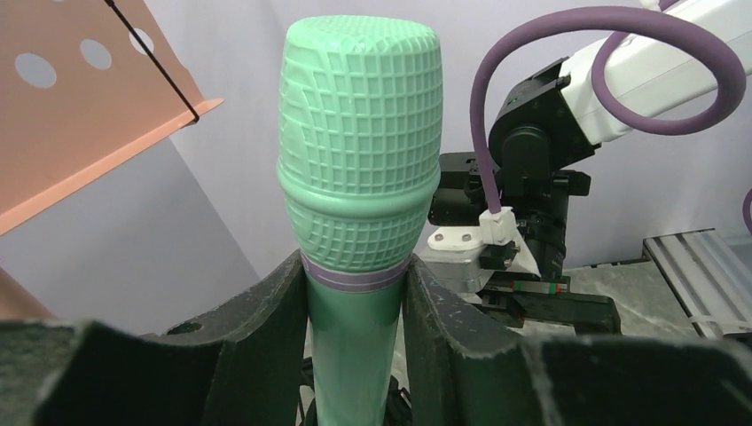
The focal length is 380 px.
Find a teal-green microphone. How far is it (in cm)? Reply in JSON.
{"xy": [359, 177], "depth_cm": 8.9}
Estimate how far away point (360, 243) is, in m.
0.101
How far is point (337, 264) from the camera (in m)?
0.108
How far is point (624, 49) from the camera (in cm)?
23.0
